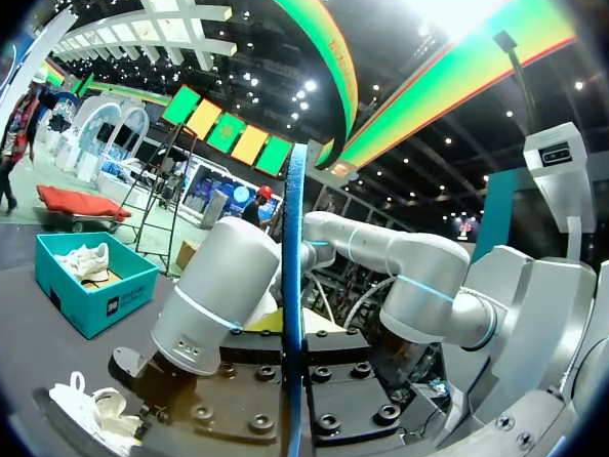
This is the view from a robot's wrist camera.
Which of these is closer to the viewer: the spot at (324, 47) or the spot at (240, 325)?
the spot at (240, 325)
Looking at this photo, what's the depth of the spot at (376, 334) in feet?
approximately 8 ft
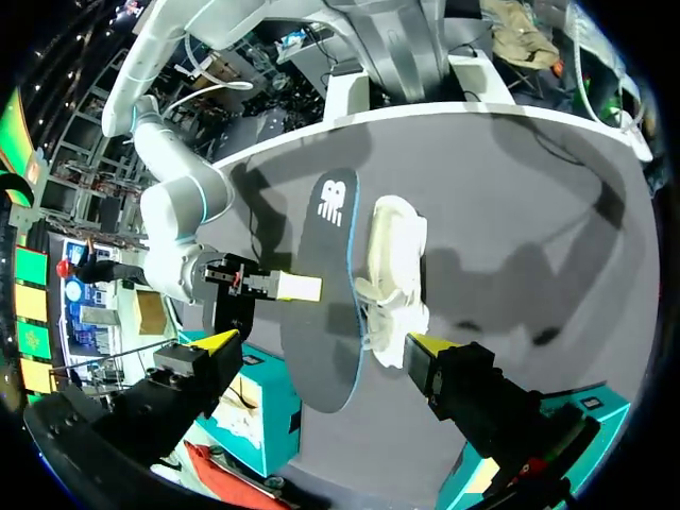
Which of these is closer to the viewer: the spot at (257, 133) or the insole near (325, 309)?
the insole near (325, 309)
Looking at this photo, what's the depth of the shoe near (393, 266) in feet?
approximately 1 ft
